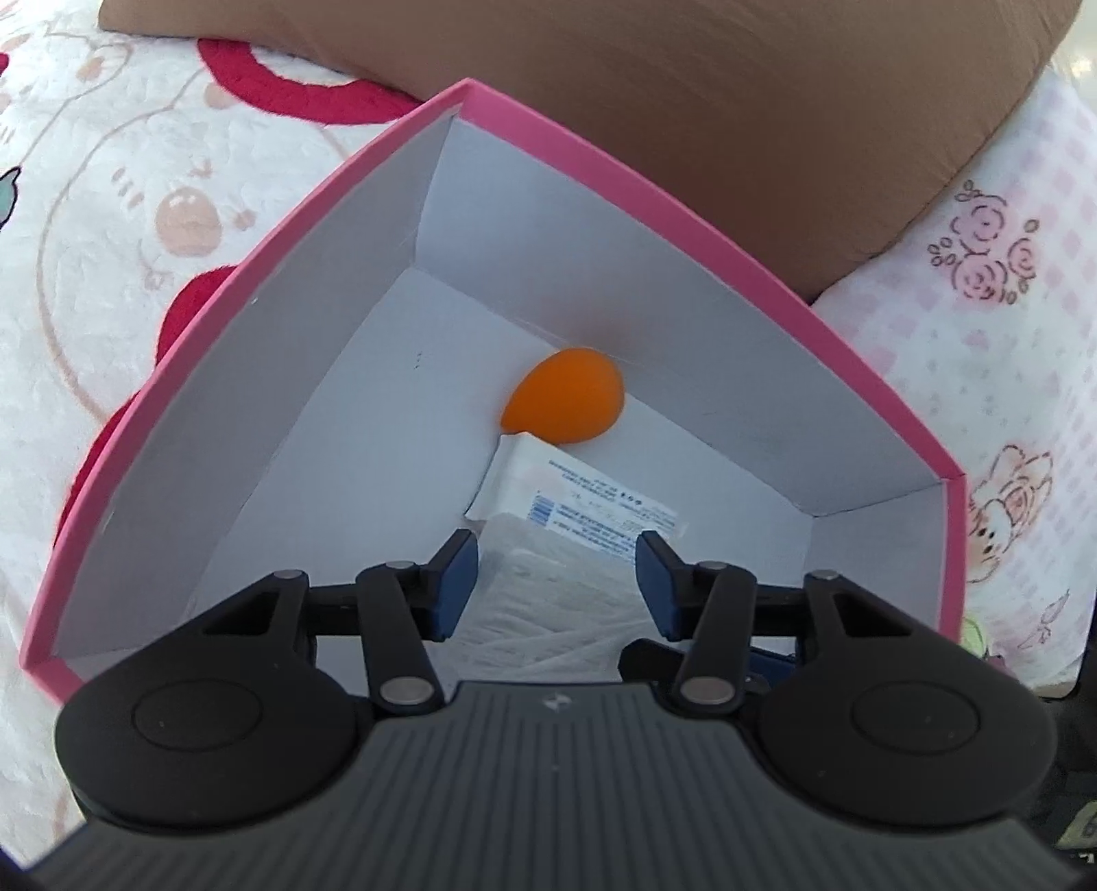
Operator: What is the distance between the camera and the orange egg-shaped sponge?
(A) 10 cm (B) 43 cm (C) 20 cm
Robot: C
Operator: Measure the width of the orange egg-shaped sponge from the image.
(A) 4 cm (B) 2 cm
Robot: A
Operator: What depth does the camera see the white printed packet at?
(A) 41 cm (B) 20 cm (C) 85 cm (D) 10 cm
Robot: B
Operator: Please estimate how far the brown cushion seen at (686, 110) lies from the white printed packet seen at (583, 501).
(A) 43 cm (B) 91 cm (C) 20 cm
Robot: C
